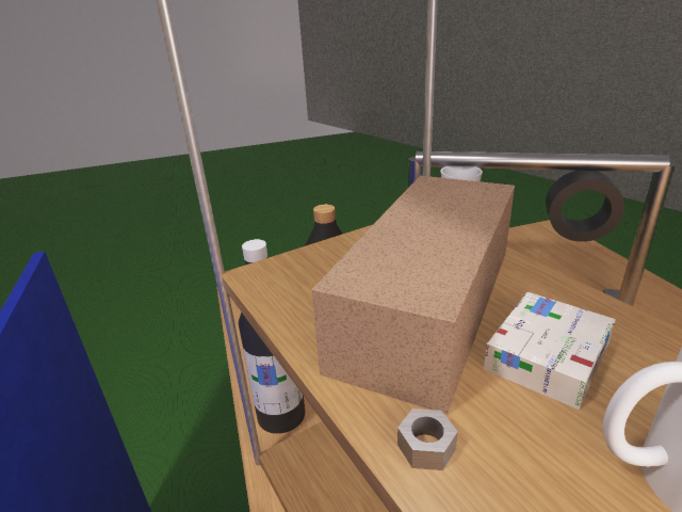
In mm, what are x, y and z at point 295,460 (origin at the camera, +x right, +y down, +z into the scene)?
(-62, 280, 640)

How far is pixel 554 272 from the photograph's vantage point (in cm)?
47.5

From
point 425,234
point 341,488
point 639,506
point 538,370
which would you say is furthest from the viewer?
point 341,488

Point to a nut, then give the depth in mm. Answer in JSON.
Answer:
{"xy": [432, 428], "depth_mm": 304}

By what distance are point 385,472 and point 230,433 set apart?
144.4cm

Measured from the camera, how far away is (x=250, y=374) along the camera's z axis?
66.1 centimetres

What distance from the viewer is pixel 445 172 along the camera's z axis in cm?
83.0

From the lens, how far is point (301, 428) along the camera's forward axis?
2.323 feet

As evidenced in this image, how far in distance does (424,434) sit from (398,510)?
5.4 centimetres

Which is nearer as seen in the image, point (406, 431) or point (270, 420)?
point (406, 431)

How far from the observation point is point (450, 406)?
327 mm

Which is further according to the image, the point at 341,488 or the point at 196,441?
the point at 196,441

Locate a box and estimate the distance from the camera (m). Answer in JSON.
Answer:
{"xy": [550, 348], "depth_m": 0.337}

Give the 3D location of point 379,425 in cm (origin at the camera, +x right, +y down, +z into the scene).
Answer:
(2.7, 11.5, 31.8)

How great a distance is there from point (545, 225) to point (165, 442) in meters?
1.383

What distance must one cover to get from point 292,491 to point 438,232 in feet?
1.348

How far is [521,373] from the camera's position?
337mm

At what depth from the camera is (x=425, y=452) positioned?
279mm

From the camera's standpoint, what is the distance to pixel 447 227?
1.299 feet
